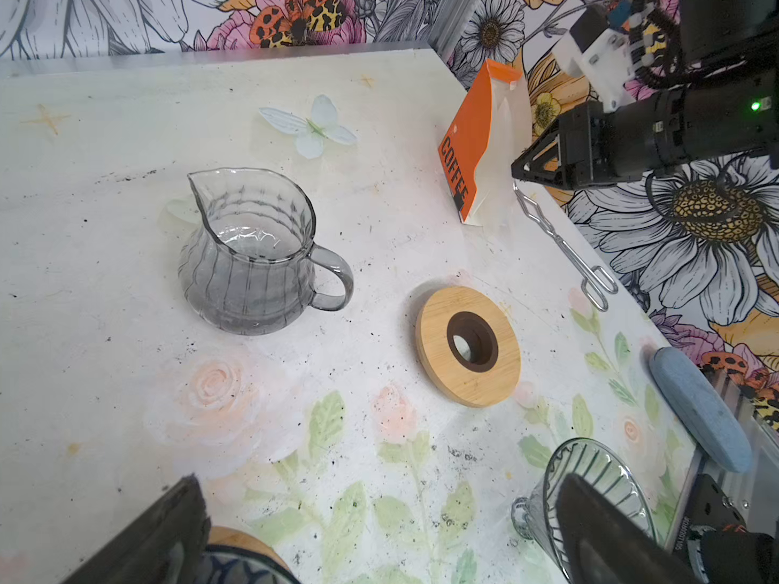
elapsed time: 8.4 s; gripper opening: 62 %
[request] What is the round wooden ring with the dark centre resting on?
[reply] The white floral-patterned table
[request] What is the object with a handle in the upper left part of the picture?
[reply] It is a clear grey glass jug with a spout.
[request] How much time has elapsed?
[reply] 8.4 s
[request] how much left or right till im lined up with the orange coffee packet at column 465, row 150
Measure in cm.
[reply] 11.1 right
[request] If I want the jaws centered on the orange coffee packet at column 465, row 150 vertically in the wrist view, how far up or down do I go in cm?
[reply] 3.3 up
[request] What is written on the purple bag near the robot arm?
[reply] The bag is orange and white, and it says COFFEE.
